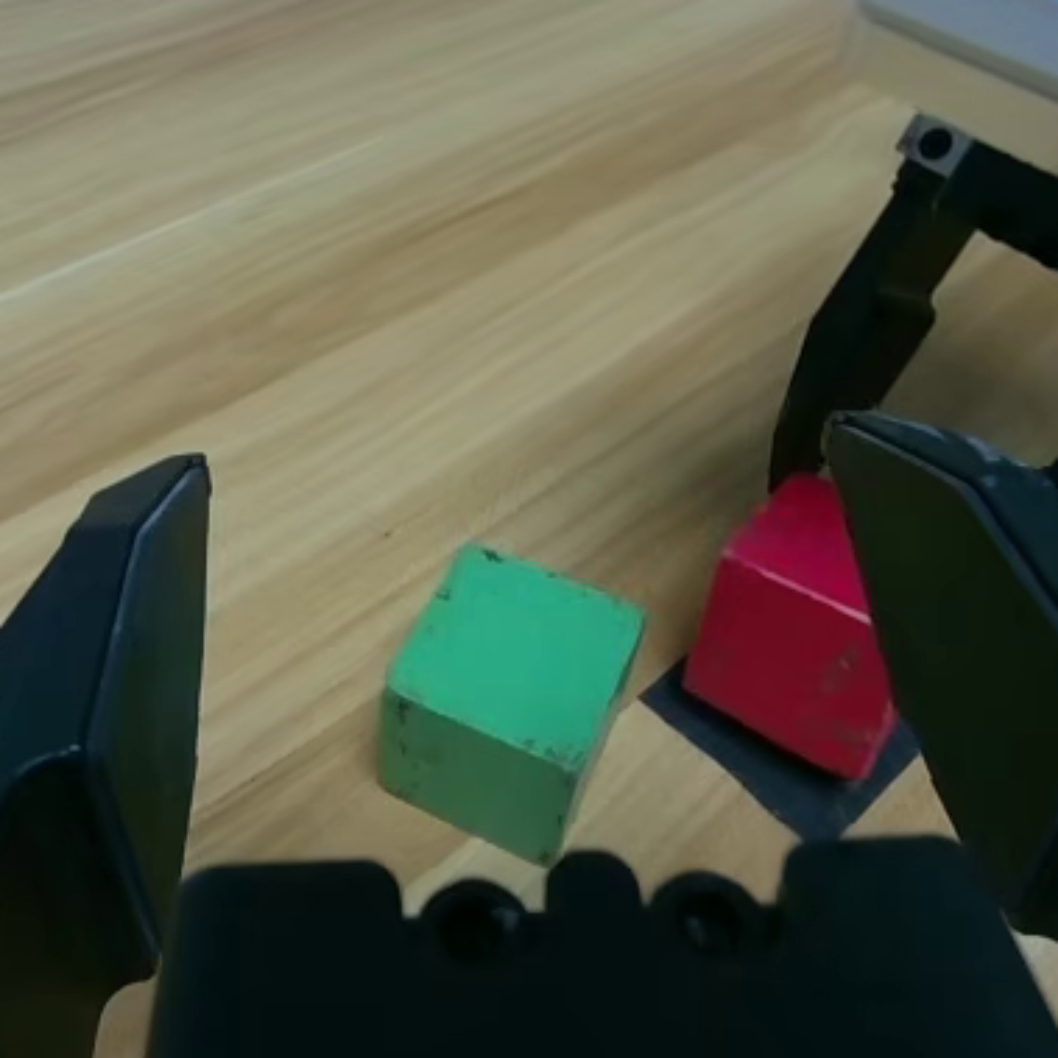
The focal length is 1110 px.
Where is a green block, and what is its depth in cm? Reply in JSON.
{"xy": [506, 679], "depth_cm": 20.4}
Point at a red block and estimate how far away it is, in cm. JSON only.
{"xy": [785, 657], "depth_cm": 22.0}
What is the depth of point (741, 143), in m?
0.419
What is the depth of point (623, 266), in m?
0.365
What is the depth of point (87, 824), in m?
0.079
